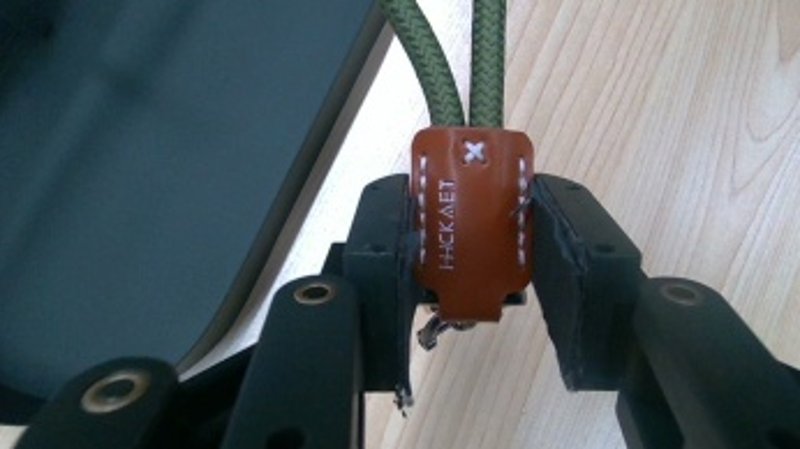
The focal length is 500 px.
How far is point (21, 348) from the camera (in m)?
0.218
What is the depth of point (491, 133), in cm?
10.0
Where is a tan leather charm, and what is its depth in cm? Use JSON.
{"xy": [470, 160], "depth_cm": 10.0}
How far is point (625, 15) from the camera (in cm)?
23.9
